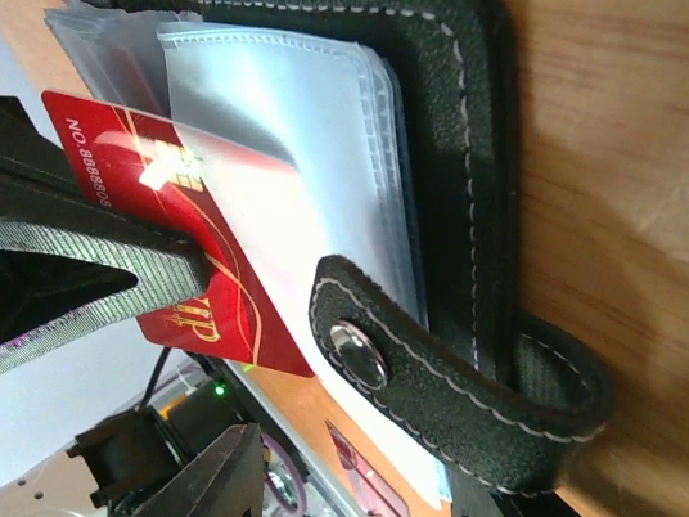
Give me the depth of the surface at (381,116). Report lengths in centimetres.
5.6 centimetres
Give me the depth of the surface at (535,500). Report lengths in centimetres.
6.2 centimetres
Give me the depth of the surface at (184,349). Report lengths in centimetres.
14.7 centimetres
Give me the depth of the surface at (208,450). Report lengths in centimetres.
7.9 centimetres
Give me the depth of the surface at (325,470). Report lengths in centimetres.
34.2 centimetres
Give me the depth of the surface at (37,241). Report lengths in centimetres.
10.9 centimetres
